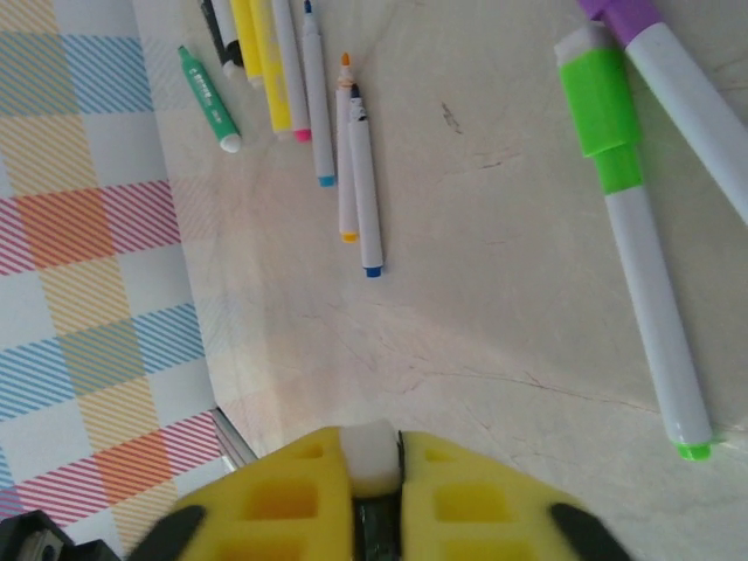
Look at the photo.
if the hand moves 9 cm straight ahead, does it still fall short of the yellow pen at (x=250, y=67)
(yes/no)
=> yes
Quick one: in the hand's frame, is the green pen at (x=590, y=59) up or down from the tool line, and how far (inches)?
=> 2.8 in up
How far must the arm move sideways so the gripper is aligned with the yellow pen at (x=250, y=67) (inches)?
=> 2.8 in left
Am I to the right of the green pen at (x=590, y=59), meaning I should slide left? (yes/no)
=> no
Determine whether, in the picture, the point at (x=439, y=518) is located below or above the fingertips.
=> below
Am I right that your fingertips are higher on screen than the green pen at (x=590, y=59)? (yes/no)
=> no
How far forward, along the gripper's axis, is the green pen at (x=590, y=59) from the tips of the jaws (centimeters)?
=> 5.7 cm
